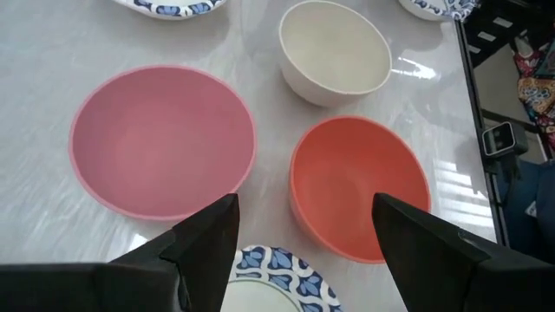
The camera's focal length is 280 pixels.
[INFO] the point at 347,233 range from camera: 329 millimeters
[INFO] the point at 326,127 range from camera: 320 millimeters
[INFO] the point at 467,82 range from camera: 546 millimeters
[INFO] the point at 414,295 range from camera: 80 millimeters
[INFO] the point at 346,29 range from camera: 433 millimeters
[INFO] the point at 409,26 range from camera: 568 millimeters
